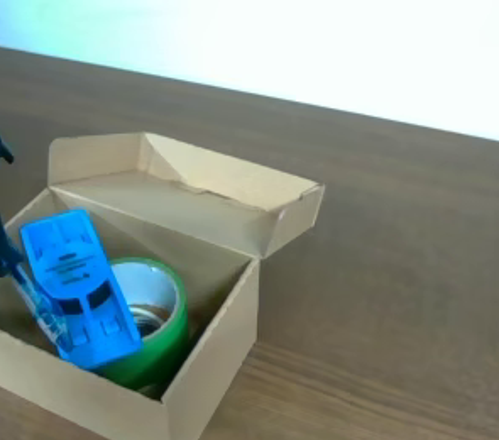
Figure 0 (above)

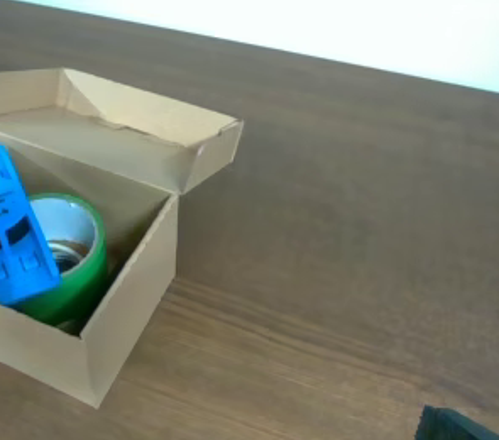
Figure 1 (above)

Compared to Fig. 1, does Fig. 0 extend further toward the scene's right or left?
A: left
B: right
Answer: A
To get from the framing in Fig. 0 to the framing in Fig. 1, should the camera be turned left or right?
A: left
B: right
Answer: B
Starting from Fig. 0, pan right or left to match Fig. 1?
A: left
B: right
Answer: B
